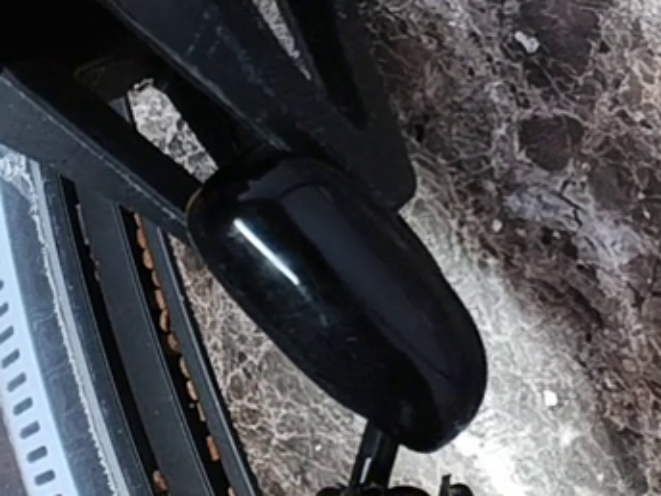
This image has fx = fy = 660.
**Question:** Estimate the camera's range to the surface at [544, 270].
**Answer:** 6.5 in or so.

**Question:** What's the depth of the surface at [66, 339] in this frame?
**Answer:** The depth is 9.8 in.

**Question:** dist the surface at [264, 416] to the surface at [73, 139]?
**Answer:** Roughly 4.7 in.

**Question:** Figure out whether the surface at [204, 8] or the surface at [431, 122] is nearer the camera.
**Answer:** The surface at [204, 8], I think.

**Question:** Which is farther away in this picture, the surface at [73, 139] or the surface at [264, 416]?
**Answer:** The surface at [264, 416] sits farther back.

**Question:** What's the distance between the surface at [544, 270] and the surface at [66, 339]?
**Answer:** Estimated: 7.3 in.

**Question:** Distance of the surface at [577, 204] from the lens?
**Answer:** Estimated at 6.3 in.

